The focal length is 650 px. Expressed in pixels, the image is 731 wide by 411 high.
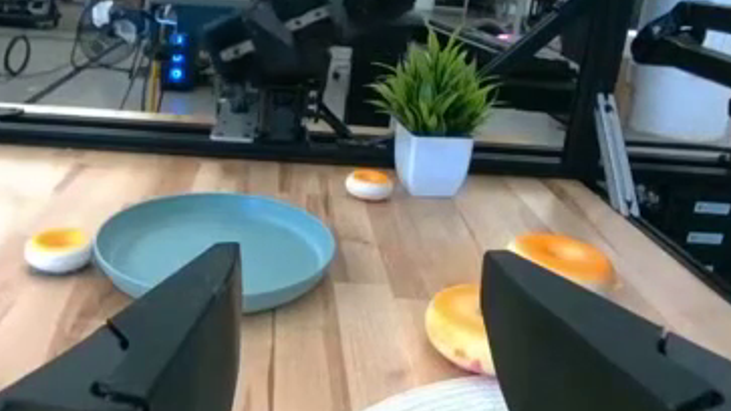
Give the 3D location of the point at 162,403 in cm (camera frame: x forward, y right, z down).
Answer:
(6.2, -1.9, 1.9)

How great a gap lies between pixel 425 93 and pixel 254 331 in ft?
1.120

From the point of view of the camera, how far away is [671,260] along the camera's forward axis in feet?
1.896

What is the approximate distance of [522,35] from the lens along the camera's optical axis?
773 mm

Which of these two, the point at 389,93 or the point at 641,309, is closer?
the point at 641,309

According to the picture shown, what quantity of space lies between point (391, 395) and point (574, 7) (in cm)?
53.9

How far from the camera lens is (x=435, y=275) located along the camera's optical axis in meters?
0.513

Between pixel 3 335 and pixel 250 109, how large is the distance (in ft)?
1.332

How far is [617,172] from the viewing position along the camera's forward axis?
711 millimetres

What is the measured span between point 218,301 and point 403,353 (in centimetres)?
34.2

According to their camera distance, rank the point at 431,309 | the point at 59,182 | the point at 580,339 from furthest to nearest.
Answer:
the point at 59,182, the point at 431,309, the point at 580,339

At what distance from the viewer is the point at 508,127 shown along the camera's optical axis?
81.3 cm

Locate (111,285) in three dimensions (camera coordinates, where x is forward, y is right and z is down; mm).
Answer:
(438, -174, 54)

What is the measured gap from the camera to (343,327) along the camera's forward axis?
43.0cm

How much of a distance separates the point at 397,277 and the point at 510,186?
0.252 metres

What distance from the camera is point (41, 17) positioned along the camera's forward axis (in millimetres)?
4147

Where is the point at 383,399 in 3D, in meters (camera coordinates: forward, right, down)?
(0.368, 0.009, 0.106)

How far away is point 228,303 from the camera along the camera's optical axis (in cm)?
8.8

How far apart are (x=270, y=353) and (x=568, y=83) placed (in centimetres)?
55.4

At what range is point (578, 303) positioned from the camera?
0.088 metres

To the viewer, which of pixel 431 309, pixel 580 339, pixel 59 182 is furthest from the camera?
pixel 59 182

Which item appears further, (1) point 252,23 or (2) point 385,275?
(1) point 252,23

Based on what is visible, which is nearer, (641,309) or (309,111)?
(641,309)
